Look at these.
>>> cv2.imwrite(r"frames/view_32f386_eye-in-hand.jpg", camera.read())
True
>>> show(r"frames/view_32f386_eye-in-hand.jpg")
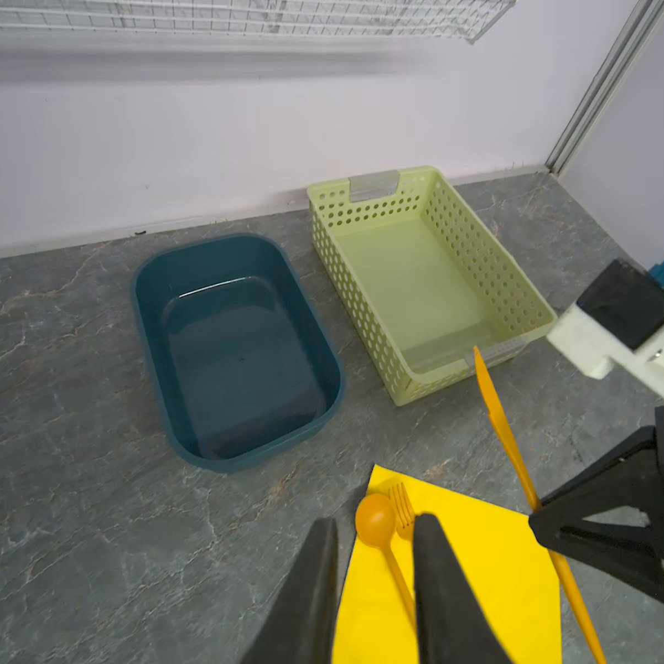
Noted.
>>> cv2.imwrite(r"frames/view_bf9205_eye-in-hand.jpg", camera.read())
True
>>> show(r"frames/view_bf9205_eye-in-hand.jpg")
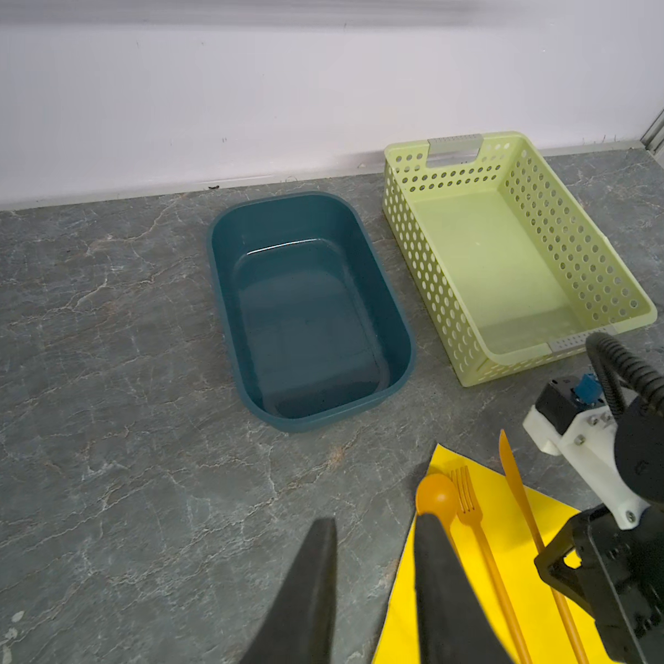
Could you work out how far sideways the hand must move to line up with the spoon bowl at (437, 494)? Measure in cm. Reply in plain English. To be in line with the spoon bowl at (437, 494), the fingertips should slide 6 centimeters right.
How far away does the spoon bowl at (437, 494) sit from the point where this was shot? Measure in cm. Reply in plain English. The estimated depth of the spoon bowl at (437, 494) from the camera is 34 centimeters.
